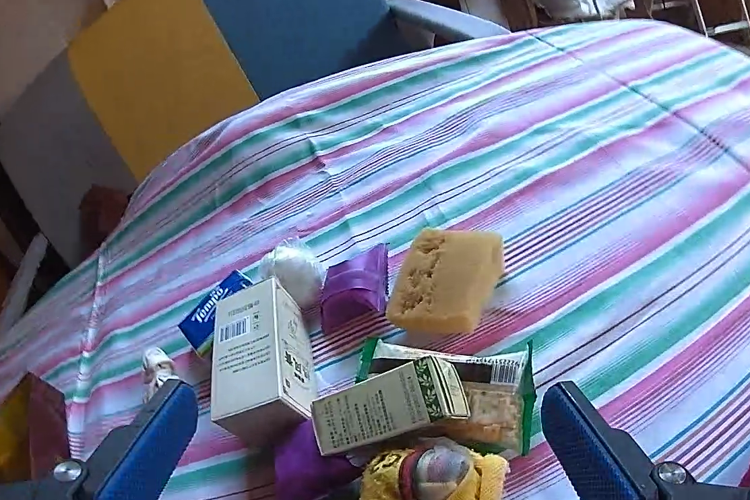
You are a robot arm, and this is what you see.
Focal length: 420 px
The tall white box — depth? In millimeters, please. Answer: Roughly 238 mm.
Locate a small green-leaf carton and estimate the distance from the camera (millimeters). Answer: <389, 406>, 182 mm
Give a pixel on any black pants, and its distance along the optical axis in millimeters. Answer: I don't see the black pants anywhere in the frame.
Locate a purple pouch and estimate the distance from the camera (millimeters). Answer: <354, 288>, 272 mm
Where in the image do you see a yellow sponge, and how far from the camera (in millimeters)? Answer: <447, 278>, 248 mm
